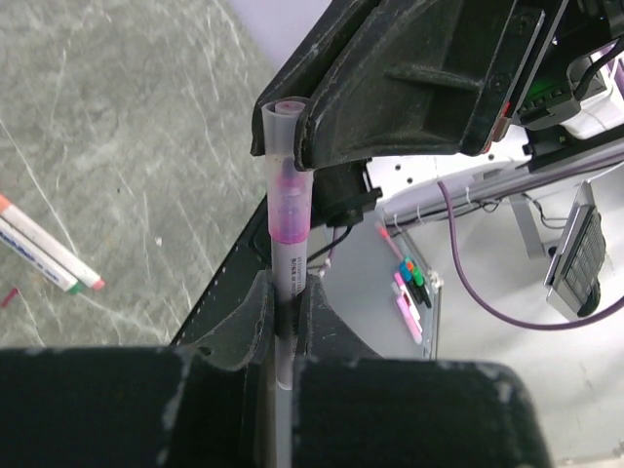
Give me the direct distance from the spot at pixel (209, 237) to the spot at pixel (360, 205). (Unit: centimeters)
18.6 cm

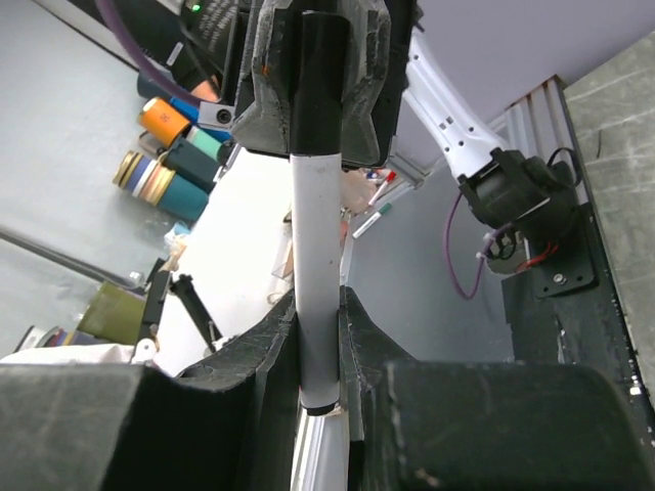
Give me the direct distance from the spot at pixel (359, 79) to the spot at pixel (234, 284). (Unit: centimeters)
263.2 cm

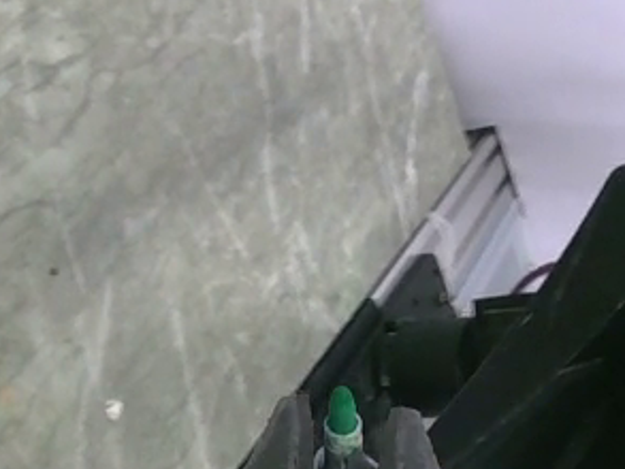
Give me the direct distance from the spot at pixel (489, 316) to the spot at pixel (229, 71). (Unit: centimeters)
19.5 cm

